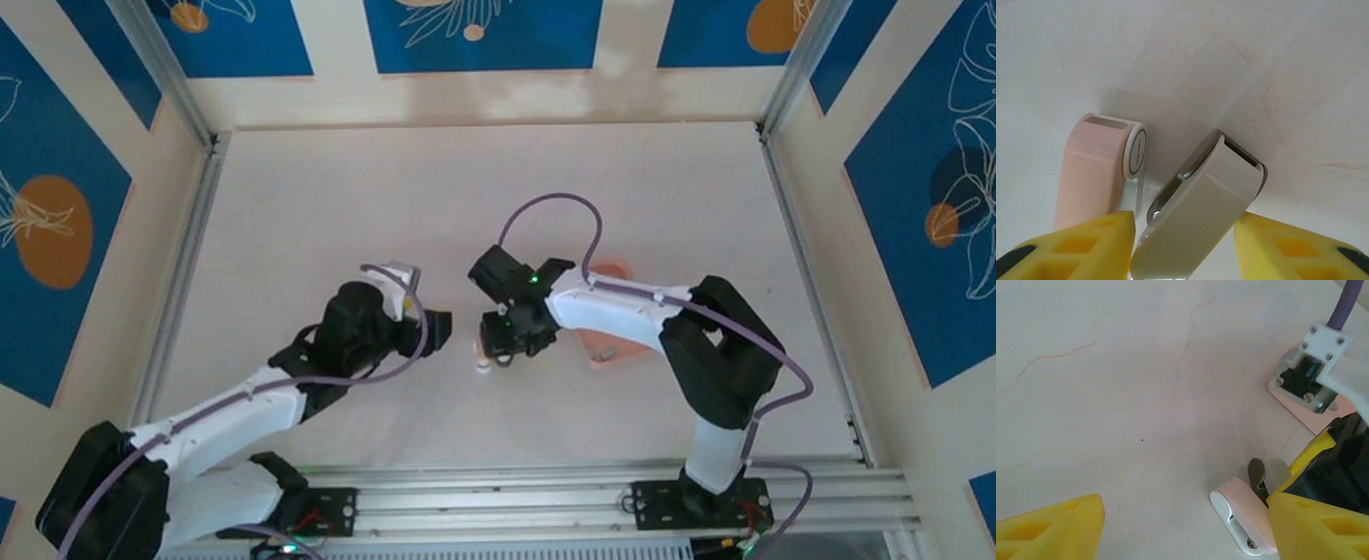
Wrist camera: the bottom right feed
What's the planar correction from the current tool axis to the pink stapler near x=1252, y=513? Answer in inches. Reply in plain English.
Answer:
To center the pink stapler near x=1252, y=513 on the tool axis, the gripper moves 2.1 inches to the right and 2.9 inches down.
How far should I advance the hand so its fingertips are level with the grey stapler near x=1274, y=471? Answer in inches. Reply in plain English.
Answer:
The forward offset of the grey stapler near x=1274, y=471 from the gripper's fingertips along the tool axis is 3.9 inches.
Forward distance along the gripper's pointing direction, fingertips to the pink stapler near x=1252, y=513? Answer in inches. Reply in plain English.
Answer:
The fingertips would come level with the pink stapler near x=1252, y=513 after a forward move of 2.5 inches.
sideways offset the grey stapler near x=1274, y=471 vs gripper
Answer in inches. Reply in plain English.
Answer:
Measured left/right from the fingertips, the grey stapler near x=1274, y=471 sits 3.2 inches to the right.
